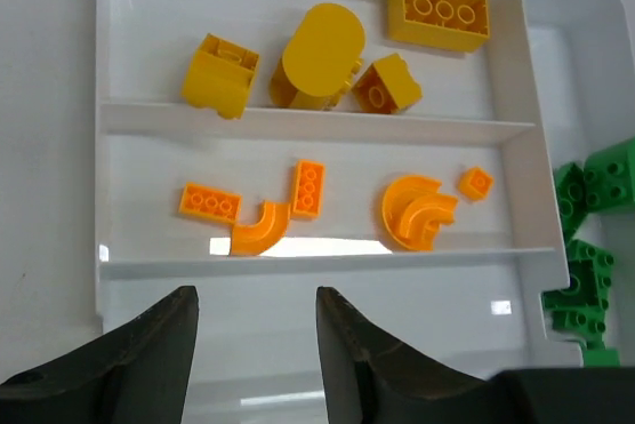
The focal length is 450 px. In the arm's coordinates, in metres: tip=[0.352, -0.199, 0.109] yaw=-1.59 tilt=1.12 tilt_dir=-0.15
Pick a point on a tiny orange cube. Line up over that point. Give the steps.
Tiny orange cube: at (476, 183)
Going straight down, the gripper lands at: (224, 315)
Gap right in the image ≈ 0.158 m
Gap up in the image ≈ 0.084 m
Image right, in the arm's axes = (cos(yaw), sin(yaw)) = (cos(-1.59), sin(-1.59)) = (-0.019, -1.000)
Image up, in the arm's axes = (-sin(yaw), cos(yaw)) = (1.000, -0.019)
Move = gap right × image right + gap up × image up = 0.158 × (-0.019, -1.000) + 0.084 × (1.000, -0.019) = (0.081, -0.160) m
Goal = tip + move = (0.352, -0.199) + (0.081, -0.160) = (0.433, -0.359) m
Distance to move = √(0.081² + (-0.160)²) = 0.179 m
Lined up to begin with (within 0.02 m)? 0.179 ≥ 0.02, so no
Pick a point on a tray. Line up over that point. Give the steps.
Tray: at (520, 106)
Going straight down, the gripper lands at: (224, 315)
Gap right in the image ≈ 0.188 m
Gap up in the image ≈ 0.136 m
Image right, in the arm's axes = (cos(yaw), sin(yaw)) = (cos(-1.59), sin(-1.59)) = (-0.019, -1.000)
Image up, in the arm's axes = (-sin(yaw), cos(yaw)) = (1.000, -0.019)
Move = gap right × image right + gap up × image up = 0.188 × (-0.019, -1.000) + 0.136 × (1.000, -0.019) = (0.132, -0.191) m
Goal = tip + move = (0.352, -0.199) + (0.132, -0.191) = (0.484, -0.390) m
Distance to move = √(0.132² + (-0.191)²) = 0.232 m
Lined up to begin with (within 0.02 m)? 0.232 ≥ 0.02, so no
